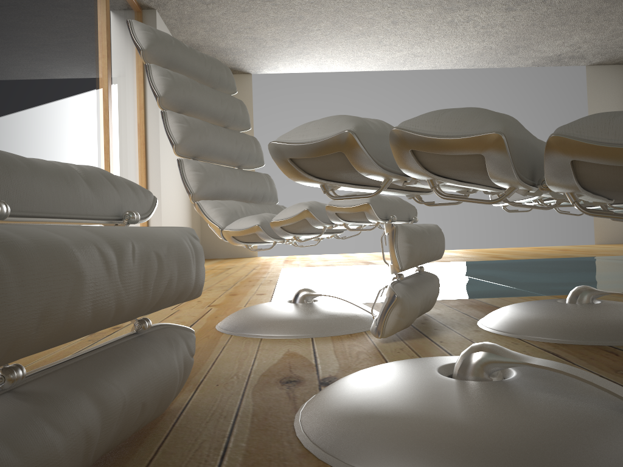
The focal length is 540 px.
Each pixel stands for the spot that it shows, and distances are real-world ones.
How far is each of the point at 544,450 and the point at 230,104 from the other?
5.31ft

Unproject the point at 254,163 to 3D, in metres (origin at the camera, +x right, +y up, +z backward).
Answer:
(-0.22, 0.20, -2.04)

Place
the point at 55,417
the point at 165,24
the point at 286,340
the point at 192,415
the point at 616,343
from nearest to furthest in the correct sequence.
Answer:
the point at 55,417, the point at 192,415, the point at 616,343, the point at 286,340, the point at 165,24

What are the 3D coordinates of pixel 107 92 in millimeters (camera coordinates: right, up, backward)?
(-1523, 933, -4036)

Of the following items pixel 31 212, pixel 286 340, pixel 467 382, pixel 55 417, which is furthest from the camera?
pixel 286 340

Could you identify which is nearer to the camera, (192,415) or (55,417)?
(55,417)

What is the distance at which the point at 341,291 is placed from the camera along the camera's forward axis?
8.46 ft

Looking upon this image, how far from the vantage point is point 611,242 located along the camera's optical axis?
7.31m

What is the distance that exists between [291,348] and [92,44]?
10.7 ft

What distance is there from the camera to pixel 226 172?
5.65 ft

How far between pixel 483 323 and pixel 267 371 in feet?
2.35

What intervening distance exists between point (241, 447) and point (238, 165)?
54.0 inches

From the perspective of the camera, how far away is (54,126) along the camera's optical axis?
10.3ft

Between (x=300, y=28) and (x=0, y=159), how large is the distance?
215 inches

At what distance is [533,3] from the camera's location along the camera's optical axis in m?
5.25

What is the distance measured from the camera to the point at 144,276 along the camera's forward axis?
653mm

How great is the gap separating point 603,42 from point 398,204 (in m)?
6.14

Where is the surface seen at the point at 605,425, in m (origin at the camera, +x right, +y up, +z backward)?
(0.35, -0.25, -0.64)

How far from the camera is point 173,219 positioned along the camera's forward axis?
553 centimetres

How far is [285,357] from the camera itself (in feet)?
4.07

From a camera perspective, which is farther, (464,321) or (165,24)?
(165,24)

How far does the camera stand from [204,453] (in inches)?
27.7
